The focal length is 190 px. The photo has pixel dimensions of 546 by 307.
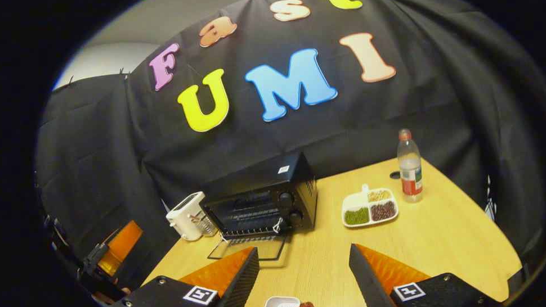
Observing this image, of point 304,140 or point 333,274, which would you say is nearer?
point 333,274

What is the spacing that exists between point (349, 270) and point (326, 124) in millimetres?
608

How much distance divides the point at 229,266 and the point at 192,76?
1010 mm

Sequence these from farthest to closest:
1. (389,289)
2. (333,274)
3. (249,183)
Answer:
(249,183) → (333,274) → (389,289)

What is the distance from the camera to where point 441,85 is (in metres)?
0.471

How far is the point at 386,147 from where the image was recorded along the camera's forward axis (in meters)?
0.645

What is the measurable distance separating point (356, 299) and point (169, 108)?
1.199m

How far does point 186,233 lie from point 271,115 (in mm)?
674

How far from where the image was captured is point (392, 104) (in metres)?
0.595

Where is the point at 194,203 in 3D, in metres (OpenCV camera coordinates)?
(-0.333, 0.223, 0.676)

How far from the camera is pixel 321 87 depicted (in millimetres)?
677

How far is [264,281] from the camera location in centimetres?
31.1

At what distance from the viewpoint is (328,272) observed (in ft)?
0.902

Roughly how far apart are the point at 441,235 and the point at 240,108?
88.4cm

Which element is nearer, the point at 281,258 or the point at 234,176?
the point at 281,258

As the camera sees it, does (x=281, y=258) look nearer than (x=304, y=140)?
Yes

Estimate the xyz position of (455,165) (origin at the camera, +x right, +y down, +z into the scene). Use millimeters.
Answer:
(799, 25, 493)

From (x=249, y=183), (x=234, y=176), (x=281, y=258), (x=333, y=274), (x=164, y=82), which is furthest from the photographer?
(x=164, y=82)

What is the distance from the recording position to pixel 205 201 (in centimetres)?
52.2

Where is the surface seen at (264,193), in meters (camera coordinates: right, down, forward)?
(-0.022, 0.113, 0.443)

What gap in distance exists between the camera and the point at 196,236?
2.093ft

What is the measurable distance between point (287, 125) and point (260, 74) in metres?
0.293

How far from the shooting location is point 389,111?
60.6 cm
